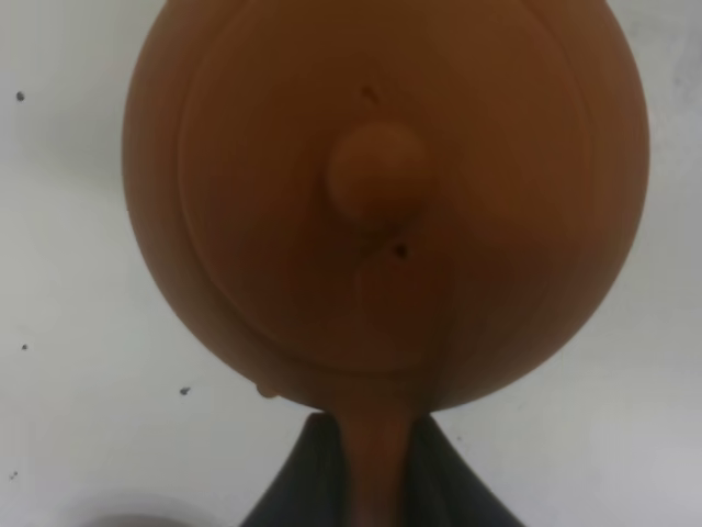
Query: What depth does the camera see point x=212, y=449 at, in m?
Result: Around 0.289m.
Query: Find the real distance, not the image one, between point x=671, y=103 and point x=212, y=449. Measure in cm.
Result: I'd say 21.9cm.
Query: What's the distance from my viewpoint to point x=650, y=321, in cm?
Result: 23.3cm from the camera.
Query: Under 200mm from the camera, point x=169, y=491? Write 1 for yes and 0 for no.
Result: 0
